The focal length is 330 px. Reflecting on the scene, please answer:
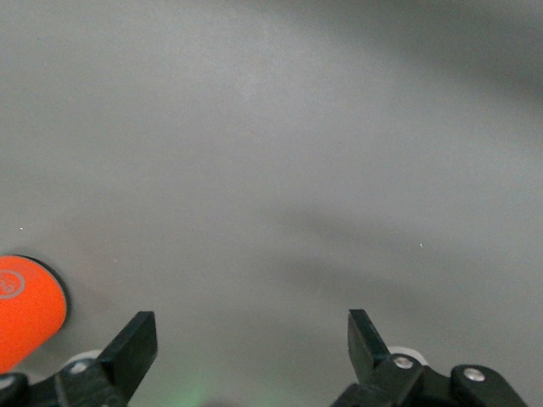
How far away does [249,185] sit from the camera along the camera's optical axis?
0.557 metres

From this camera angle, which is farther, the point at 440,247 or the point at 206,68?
the point at 440,247

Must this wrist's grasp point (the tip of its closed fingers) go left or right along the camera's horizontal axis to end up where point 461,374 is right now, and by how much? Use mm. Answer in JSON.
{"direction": "right", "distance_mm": 66}

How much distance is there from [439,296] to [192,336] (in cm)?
46.7

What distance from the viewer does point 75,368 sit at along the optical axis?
109mm

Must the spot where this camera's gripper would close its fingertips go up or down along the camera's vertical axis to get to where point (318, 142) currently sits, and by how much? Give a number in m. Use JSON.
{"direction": "up", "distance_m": 0.167}

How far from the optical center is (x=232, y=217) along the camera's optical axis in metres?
0.574

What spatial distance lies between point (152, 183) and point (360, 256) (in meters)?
0.383

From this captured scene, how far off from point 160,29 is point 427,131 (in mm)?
446

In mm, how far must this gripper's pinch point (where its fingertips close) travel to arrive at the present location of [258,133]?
414

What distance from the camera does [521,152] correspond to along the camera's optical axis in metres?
0.510

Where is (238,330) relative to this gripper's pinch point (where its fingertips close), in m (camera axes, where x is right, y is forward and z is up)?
(-0.057, 0.465, -0.174)

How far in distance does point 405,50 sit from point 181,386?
2.433ft

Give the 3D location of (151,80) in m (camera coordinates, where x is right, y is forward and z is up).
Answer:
(-0.198, 0.528, 0.205)

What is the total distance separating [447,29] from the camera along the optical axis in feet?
1.564

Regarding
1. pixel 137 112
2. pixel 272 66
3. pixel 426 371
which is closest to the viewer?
pixel 426 371

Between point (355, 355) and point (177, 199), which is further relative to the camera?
point (177, 199)

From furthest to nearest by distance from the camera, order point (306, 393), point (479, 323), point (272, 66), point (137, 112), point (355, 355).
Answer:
point (306, 393)
point (479, 323)
point (137, 112)
point (272, 66)
point (355, 355)

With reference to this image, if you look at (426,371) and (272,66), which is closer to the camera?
(426,371)

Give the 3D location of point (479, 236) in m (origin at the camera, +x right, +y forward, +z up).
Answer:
(0.345, 0.547, -0.049)

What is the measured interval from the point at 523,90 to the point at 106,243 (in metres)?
0.736

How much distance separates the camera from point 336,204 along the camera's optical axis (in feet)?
1.817

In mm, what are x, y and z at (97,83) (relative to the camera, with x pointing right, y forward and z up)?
(-291, 536, 203)

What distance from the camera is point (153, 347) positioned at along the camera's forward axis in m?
0.155

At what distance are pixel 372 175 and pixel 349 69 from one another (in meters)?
0.169

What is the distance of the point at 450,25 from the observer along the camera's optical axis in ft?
1.560

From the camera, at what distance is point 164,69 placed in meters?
0.522
